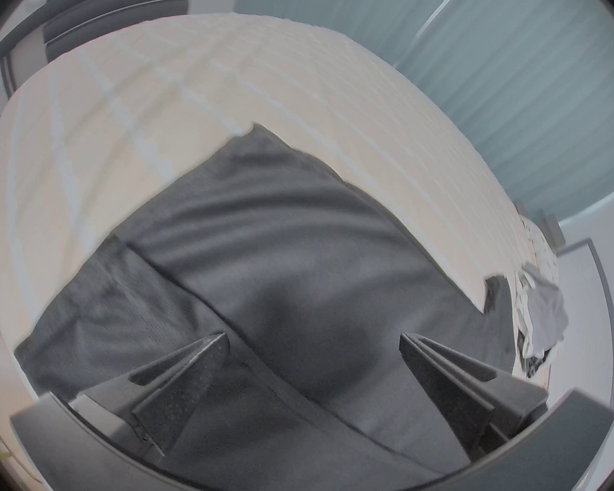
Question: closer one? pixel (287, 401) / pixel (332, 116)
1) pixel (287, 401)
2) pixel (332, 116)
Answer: 1

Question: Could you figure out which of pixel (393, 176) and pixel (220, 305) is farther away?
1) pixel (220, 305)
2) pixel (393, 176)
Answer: 2

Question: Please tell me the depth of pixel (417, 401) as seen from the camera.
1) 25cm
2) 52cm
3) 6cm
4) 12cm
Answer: 4

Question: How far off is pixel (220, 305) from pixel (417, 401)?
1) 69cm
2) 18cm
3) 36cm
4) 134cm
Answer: 2

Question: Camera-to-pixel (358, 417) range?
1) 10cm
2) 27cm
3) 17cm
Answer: 1

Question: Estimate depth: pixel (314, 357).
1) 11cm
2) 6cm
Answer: 1

